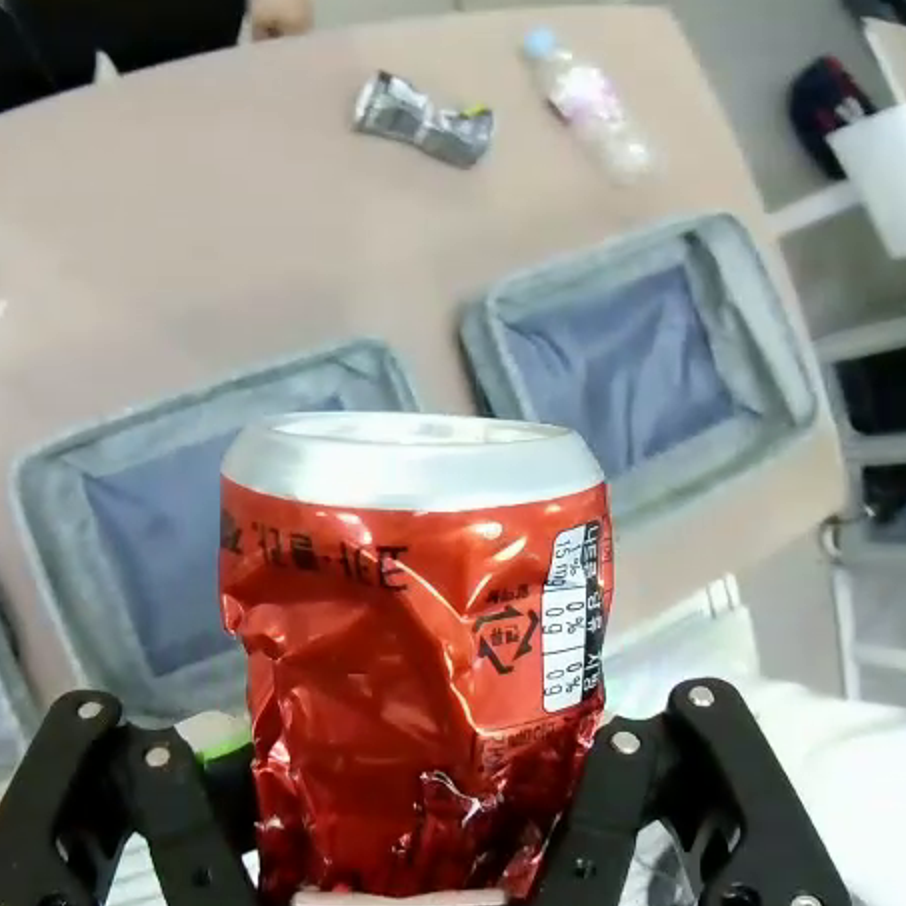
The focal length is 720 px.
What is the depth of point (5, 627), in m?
0.486
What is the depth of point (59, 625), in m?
0.438
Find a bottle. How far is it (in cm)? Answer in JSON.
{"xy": [573, 83], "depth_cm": 57.9}
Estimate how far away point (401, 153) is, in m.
0.587
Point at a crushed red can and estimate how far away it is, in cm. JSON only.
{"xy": [417, 567], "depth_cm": 9.1}
